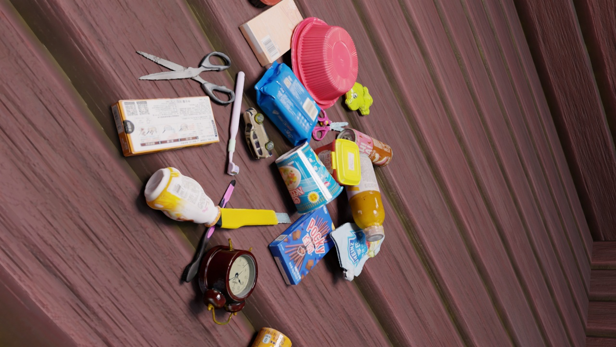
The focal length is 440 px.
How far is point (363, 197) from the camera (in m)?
0.88
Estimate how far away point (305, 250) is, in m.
0.82
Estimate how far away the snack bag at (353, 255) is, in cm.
92.7
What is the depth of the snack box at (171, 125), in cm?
65.3
